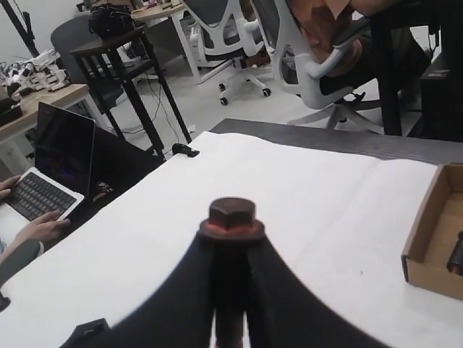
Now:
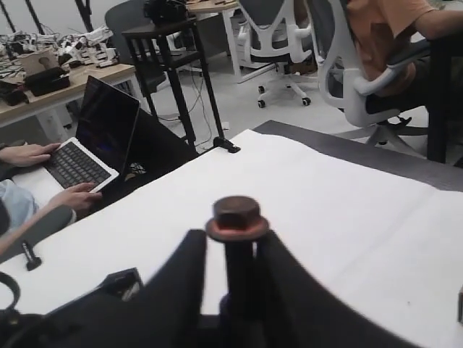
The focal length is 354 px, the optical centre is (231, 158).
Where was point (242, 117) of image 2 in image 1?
[207, 118]
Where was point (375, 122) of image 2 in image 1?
[332, 102]
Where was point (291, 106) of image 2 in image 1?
[253, 99]
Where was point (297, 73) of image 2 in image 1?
[254, 66]
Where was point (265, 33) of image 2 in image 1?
[215, 31]
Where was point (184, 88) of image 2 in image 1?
[143, 98]
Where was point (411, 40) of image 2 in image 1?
[353, 19]
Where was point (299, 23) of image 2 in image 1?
[248, 16]
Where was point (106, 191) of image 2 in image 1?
[73, 217]
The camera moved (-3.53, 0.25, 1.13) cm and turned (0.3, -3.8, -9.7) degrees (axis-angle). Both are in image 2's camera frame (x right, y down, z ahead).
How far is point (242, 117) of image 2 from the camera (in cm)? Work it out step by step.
Match in image 1: (207, 118)
Lens distortion: small
With the camera's turn undone = (207, 118) rotated by (-0.3, 3.8, 9.7) degrees = (237, 118)
Disparity in x = 237 - 242 = -5 px, too small to triangulate
Estimated depth ~ 285.3 cm
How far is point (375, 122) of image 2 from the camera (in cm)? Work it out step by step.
Match in image 1: (332, 102)
Lens distortion: small
With the camera's turn undone = (332, 102) rotated by (-0.3, 3.8, 9.7) degrees = (366, 123)
Disparity in x = 366 - 375 = -9 px, too small to triangulate
Estimated depth ~ 163.1 cm
